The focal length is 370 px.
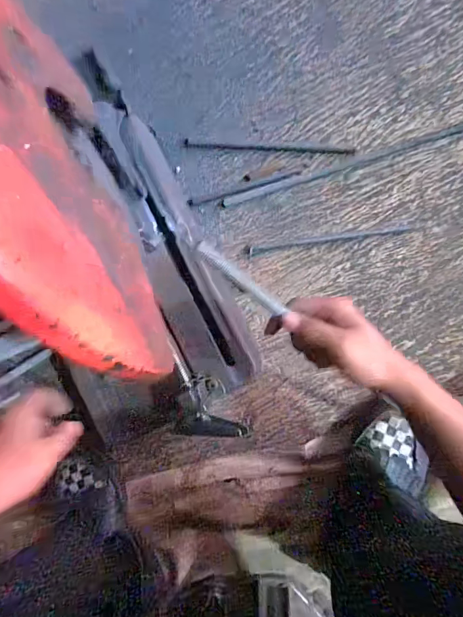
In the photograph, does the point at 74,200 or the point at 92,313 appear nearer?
the point at 92,313

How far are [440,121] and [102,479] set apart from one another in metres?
0.742

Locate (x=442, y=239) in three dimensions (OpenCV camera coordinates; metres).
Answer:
(0.314, -0.103, 0.552)

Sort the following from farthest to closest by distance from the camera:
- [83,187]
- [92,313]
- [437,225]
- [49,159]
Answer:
[437,225]
[83,187]
[49,159]
[92,313]

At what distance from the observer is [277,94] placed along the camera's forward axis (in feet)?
1.884

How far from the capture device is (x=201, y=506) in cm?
59.7

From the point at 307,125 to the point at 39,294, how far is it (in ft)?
1.722

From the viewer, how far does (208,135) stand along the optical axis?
0.587 m

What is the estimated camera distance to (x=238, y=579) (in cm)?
56.7

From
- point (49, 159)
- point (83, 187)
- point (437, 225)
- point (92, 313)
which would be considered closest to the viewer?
point (92, 313)

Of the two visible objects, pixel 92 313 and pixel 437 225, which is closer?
pixel 92 313

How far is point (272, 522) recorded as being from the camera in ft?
1.882

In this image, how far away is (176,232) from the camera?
20.81 inches

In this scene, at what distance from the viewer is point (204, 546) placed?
0.587 m

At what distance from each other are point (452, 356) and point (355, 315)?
326 millimetres

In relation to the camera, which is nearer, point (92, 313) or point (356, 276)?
point (92, 313)

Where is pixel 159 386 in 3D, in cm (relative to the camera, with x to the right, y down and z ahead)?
(-11.5, 12.6, 60.6)

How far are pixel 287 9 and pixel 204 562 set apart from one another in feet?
2.813

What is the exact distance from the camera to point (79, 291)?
0.626 ft

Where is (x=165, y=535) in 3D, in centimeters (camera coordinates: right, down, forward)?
(-10.3, 35.4, 58.8)

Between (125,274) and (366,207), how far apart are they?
438mm

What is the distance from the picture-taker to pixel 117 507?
579mm

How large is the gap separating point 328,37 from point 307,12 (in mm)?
52
